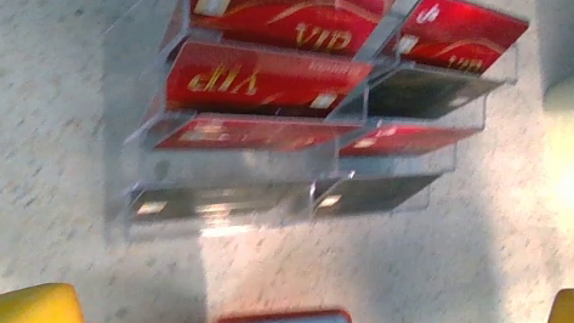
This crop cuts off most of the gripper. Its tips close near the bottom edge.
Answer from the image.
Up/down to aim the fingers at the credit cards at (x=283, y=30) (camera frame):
up
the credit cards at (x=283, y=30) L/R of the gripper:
left
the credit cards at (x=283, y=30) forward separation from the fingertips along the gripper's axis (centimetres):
12
